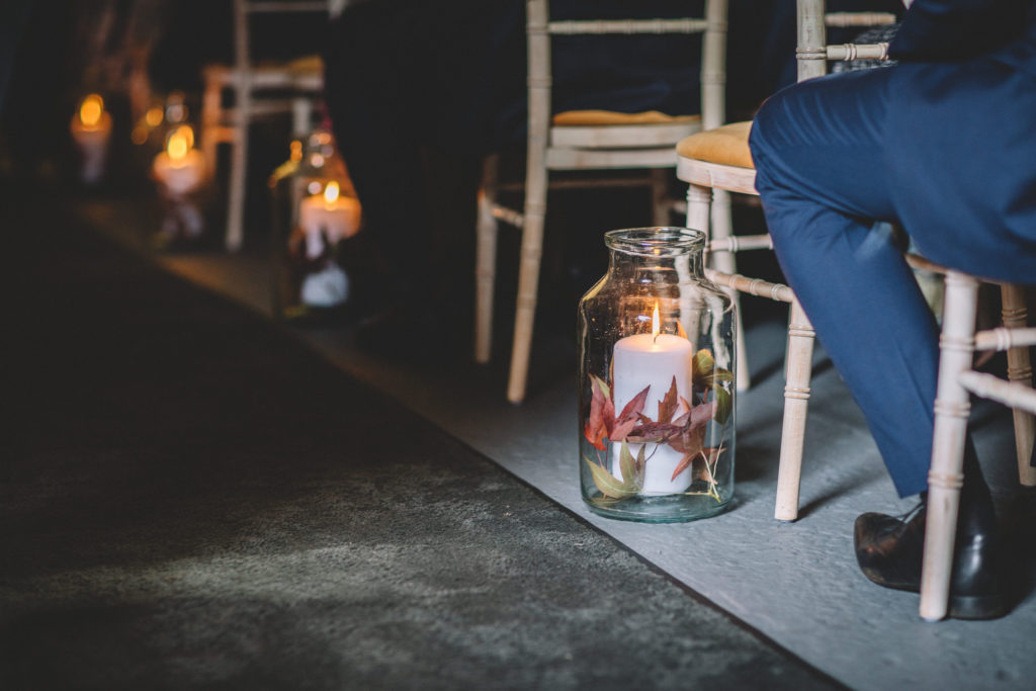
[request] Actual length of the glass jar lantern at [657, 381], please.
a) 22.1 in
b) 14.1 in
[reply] b) 14.1 in
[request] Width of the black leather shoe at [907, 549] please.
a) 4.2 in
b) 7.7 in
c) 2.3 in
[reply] a) 4.2 in
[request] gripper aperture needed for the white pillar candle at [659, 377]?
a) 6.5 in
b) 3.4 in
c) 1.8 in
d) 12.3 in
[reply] b) 3.4 in
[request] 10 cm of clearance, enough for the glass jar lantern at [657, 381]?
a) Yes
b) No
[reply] b) No
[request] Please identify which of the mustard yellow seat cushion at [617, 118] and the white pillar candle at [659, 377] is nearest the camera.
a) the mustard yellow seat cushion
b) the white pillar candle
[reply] b) the white pillar candle
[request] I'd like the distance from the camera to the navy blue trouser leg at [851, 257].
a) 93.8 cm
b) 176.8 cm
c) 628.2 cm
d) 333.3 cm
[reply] b) 176.8 cm
